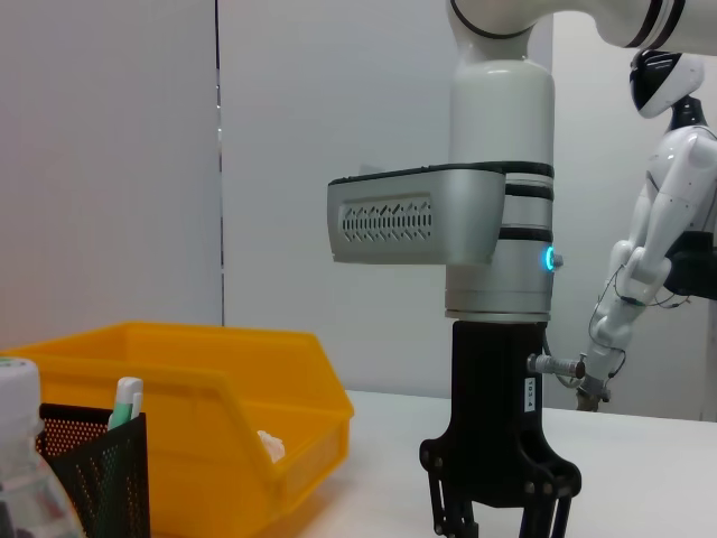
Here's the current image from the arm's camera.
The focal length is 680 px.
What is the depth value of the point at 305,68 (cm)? The depth is 83.8 cm.
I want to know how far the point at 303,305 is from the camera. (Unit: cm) Close to 86.5 cm.
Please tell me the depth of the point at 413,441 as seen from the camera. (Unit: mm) The camera is 660 mm from the point at 413,441.
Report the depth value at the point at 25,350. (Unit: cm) Around 50.0 cm.
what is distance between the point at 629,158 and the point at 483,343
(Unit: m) Approximately 2.251 m.
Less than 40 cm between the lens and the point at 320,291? no
